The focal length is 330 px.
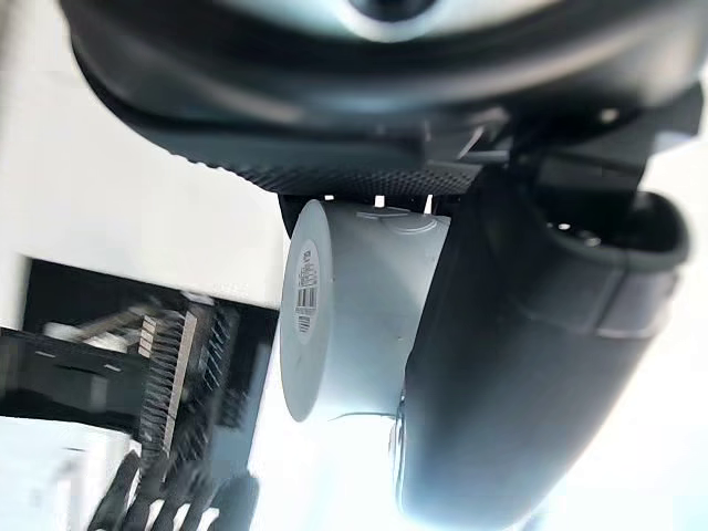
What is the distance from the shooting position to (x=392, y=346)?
0.076 metres

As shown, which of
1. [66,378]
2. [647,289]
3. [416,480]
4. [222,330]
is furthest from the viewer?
[222,330]

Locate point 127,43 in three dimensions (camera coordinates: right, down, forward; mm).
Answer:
(-29, -29, 38)

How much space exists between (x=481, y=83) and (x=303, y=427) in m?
0.083

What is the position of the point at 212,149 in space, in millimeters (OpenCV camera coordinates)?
(-25, -21, 53)

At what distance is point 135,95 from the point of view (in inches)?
1.73

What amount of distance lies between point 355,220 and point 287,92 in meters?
0.047

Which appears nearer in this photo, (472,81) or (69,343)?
(472,81)

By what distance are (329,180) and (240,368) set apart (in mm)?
775

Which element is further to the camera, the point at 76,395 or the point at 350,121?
the point at 76,395

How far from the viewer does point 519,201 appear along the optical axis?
0.042 meters

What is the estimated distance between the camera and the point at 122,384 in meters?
0.463

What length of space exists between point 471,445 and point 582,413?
0.66 inches

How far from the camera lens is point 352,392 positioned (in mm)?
77

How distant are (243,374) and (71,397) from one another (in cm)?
34.3

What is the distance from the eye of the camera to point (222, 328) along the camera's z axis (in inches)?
29.38

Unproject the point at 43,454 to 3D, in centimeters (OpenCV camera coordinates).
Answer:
(-44.7, 23.2, 43.6)

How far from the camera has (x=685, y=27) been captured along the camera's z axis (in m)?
0.034

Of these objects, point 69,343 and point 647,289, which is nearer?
point 647,289

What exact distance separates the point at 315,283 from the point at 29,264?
0.948m

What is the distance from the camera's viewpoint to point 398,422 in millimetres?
73

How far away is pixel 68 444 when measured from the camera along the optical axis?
443 millimetres

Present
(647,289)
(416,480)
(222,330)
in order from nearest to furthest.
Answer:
(647,289)
(416,480)
(222,330)
